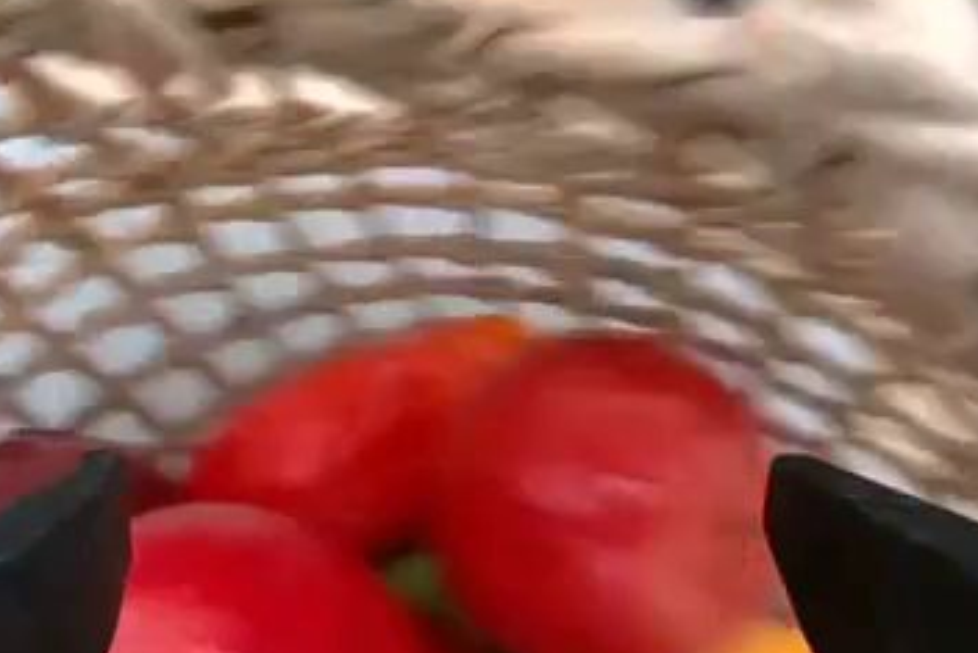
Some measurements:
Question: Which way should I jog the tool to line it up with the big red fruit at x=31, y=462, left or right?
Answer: left

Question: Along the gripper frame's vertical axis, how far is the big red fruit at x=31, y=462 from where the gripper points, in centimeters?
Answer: 5.1 down

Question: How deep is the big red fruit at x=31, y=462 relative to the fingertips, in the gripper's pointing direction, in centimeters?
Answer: 9.7

